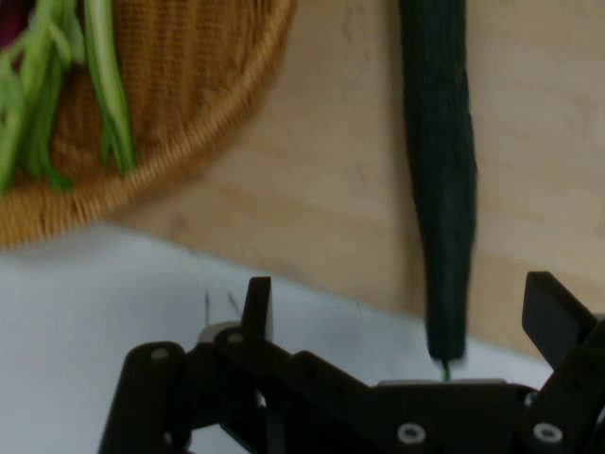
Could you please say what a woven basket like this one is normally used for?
It is normally used for holding or carrying items such as fresh produce.
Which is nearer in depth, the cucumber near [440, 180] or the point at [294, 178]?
The cucumber near [440, 180] is closer.
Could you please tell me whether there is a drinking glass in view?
No, there is no drinking glass in view.
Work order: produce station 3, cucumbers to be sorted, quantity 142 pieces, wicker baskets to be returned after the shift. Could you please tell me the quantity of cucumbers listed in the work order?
142 pieces
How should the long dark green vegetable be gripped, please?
Please grip it gently around the middle so that it isn't bruised or snapped.
